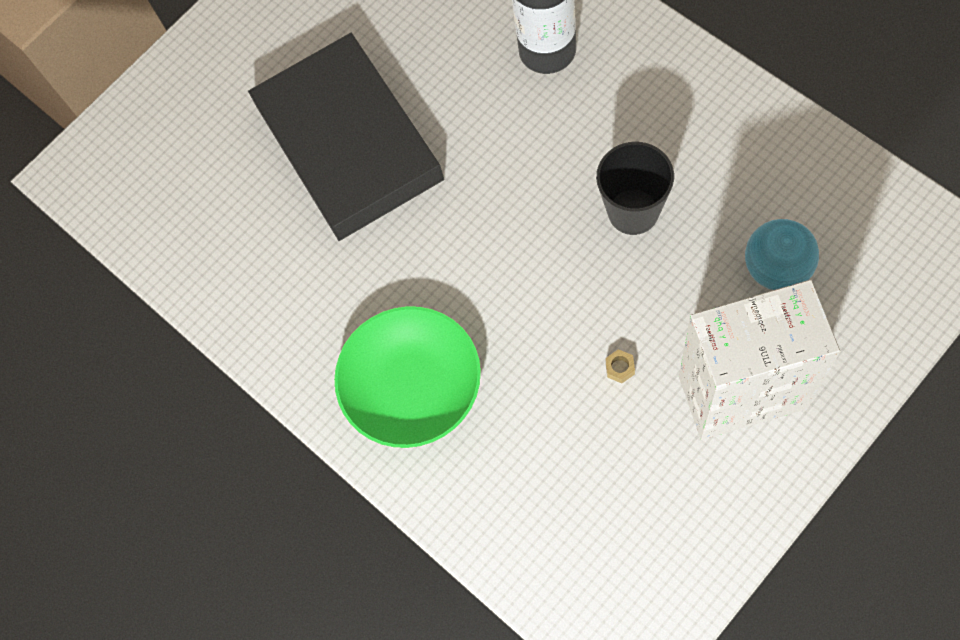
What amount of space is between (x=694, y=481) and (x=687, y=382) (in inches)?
3.56

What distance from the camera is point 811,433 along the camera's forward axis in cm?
109.9

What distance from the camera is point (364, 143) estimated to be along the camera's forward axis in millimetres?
1205

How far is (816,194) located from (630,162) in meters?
0.19

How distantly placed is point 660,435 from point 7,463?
1.37 meters

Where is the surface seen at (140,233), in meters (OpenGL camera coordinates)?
(-0.345, 0.088, -1.234)

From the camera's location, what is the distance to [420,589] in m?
1.93

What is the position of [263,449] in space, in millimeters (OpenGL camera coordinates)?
(-363, -217, -2037)

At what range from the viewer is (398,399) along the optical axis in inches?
45.02

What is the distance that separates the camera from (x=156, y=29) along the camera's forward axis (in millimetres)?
1964

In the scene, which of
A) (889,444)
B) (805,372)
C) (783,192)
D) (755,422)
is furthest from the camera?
(889,444)

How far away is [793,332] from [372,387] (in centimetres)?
40.2

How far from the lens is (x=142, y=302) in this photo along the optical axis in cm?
215.1

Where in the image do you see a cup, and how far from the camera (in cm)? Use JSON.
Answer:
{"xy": [634, 185], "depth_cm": 118.6}

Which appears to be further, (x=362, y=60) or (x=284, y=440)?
(x=284, y=440)

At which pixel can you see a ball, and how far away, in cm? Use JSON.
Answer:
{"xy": [781, 254], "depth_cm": 109.1}

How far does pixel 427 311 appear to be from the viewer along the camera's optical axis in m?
1.14

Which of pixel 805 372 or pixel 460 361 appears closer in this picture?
pixel 805 372

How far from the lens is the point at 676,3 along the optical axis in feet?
7.38
